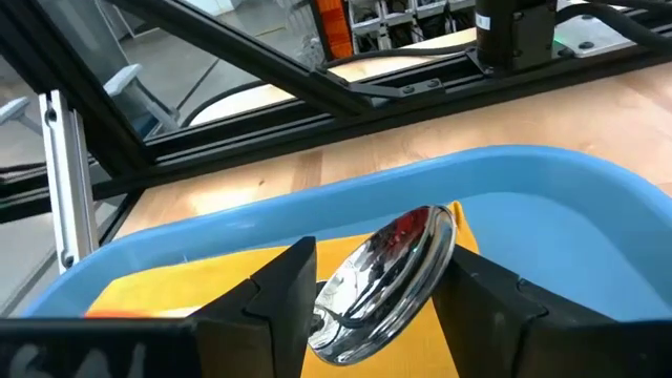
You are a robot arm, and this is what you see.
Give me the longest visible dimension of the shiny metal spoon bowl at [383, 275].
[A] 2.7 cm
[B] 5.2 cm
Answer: [B]
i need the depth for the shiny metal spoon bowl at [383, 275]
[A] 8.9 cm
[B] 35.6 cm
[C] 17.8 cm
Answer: [A]
